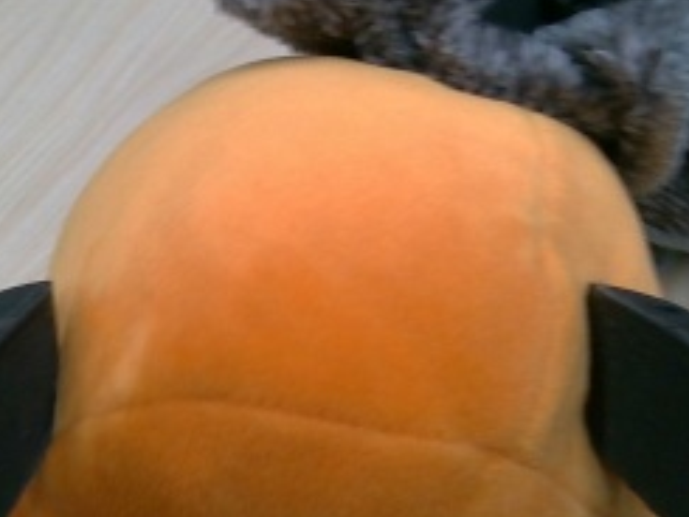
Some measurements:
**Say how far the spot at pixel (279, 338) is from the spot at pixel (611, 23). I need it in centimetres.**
About 8.7 centimetres, straight-line.

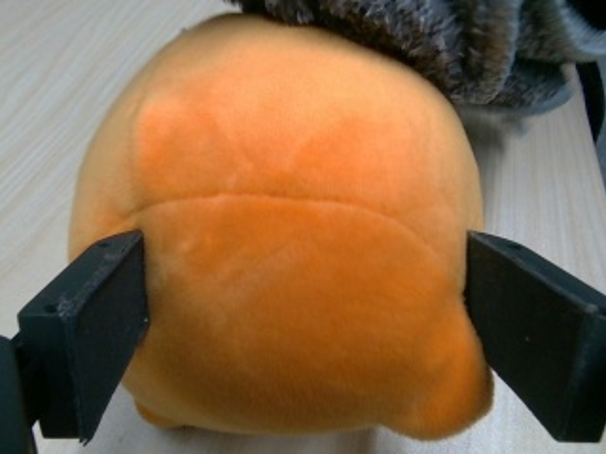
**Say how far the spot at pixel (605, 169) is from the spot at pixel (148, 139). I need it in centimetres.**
About 136.9 centimetres, straight-line.

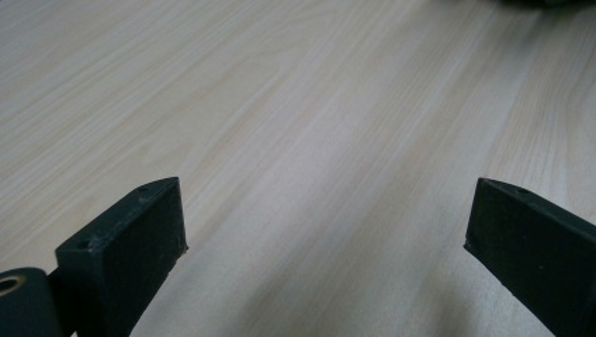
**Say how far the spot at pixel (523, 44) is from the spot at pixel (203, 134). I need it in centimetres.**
About 18.7 centimetres, straight-line.

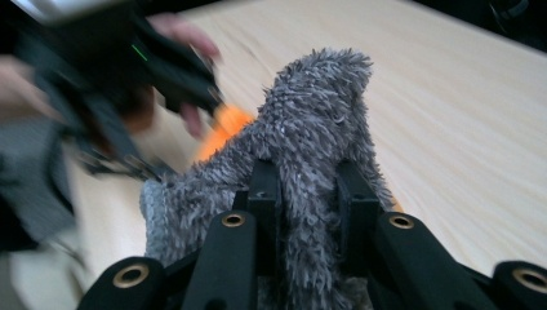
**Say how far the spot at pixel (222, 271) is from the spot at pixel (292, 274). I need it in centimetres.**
About 3.0 centimetres, straight-line.

